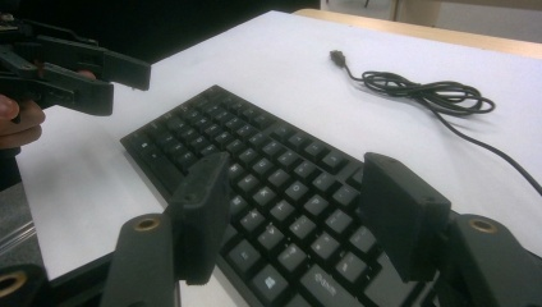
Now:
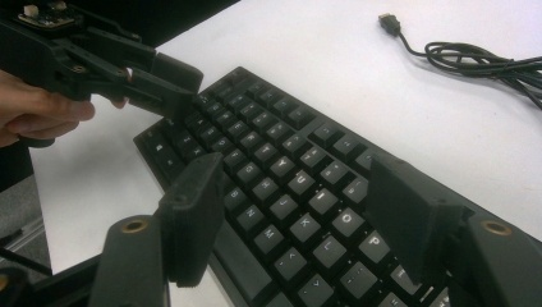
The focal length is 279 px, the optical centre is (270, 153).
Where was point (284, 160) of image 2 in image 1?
[250, 151]
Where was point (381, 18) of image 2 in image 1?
[332, 53]
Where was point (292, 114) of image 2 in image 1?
[257, 119]
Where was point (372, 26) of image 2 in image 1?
[324, 59]
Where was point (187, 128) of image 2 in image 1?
[169, 130]
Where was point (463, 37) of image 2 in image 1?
[388, 68]
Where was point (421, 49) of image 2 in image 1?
[359, 75]
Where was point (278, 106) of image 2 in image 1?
[246, 113]
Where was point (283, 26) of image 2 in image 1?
[252, 56]
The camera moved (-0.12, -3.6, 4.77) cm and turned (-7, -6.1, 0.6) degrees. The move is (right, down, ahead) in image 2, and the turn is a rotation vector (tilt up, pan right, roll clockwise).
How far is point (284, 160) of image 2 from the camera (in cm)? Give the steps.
In image 1: (250, 151)
Lens distortion: small
Corrected for the turn = (250, 151) rotated by (7, 6.1, -0.6) degrees = (280, 117)
Parallax in y = 117 - 160 = -43 px
Pixels from centre = 117 - 153 = -36 px
Depth = (focal length * move down - pixels from centre * move ahead) / parallax = (279 * (-3.6) - (-36) * 4.77) / (-43) = (-1004.4 - (-171.72)) / (-43) = -832.68 / (-43) = 19.4 cm
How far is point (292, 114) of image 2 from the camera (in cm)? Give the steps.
In image 1: (257, 119)
Lens distortion: small
Corrected for the turn = (257, 119) rotated by (7, 6.1, -0.6) degrees = (286, 84)
Parallax in y = 84 - 114 = -30 px
Pixels from centre = 84 - 153 = -69 px
Depth = (focal length * move down - pixels from centre * move ahead) / parallax = (279 * (-3.6) - (-69) * 4.77) / (-30) = (-1004.4 - (-329.13)) / (-30) = -675.27 / (-30) = 22.5 cm
